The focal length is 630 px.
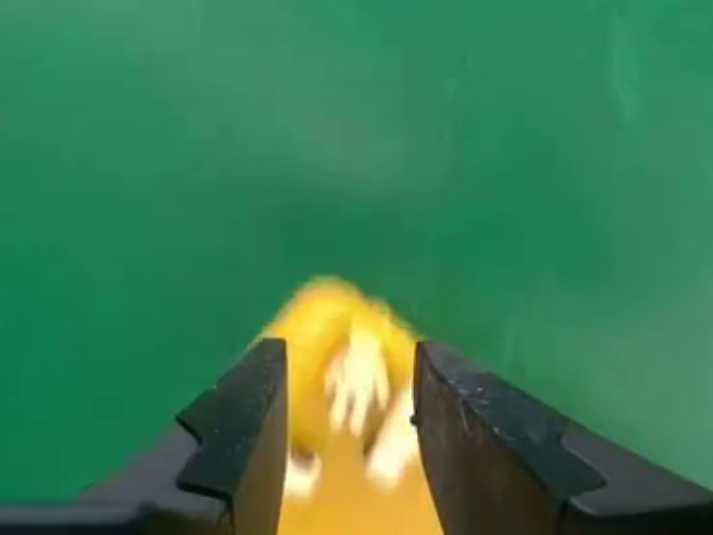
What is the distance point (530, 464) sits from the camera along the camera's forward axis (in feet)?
0.218

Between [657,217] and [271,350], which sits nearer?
[271,350]

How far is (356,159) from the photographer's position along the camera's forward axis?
186mm

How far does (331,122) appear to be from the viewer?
185 mm

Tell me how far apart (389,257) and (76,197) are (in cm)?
10.6

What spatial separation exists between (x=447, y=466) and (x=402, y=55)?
12.5 cm

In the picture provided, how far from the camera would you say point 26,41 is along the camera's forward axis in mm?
196

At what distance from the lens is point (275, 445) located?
0.266 feet

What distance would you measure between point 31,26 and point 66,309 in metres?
0.095

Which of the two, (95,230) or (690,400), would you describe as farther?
(95,230)

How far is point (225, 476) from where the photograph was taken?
61mm

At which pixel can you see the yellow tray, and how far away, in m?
(339, 338), 0.185 m

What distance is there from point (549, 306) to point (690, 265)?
0.124ft

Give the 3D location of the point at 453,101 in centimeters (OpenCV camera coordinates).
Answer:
(2.7, -4.7, 17.9)

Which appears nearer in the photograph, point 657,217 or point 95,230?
point 657,217

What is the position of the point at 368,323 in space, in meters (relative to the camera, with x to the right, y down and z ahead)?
(0.003, 0.016, 0.184)

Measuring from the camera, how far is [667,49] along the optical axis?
0.553 feet

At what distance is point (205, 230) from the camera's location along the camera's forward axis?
197 mm
